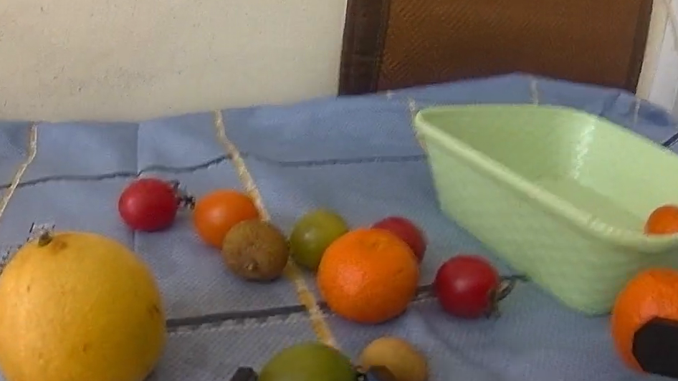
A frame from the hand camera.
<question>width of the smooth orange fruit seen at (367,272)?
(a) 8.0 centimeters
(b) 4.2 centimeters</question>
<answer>b</answer>
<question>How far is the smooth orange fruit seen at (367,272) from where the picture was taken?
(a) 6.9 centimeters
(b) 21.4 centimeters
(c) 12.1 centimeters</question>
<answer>b</answer>
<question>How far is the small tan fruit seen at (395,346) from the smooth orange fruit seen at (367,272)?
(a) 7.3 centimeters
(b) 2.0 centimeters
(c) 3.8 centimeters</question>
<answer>c</answer>
